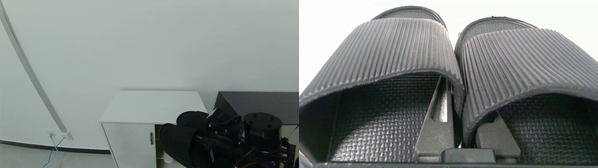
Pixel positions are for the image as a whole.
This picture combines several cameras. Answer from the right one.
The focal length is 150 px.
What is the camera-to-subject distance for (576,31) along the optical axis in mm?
328

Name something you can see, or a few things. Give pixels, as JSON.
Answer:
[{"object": "black slippers", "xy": [392, 51]}]

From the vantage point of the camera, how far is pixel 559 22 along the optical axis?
1.120ft
